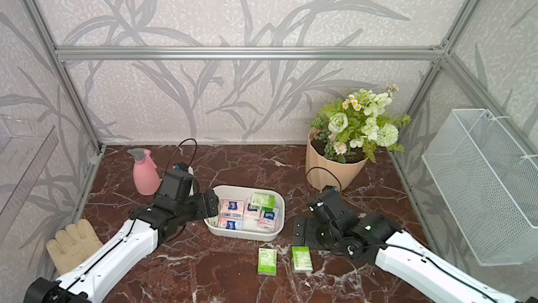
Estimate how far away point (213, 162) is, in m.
1.18
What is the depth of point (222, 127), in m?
1.22
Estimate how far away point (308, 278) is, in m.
0.89
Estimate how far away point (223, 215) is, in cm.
100.2
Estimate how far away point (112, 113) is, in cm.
115.6
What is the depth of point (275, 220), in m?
0.99
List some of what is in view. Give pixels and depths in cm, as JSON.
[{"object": "artificial green white flowers", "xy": [347, 124], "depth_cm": 89.7}, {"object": "pink spray bottle", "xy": [147, 181], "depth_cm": 104.7}]
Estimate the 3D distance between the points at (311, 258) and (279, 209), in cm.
18.4
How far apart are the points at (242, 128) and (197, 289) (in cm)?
62.2
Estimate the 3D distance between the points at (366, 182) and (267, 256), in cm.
48.1
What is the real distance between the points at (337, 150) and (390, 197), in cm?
29.6
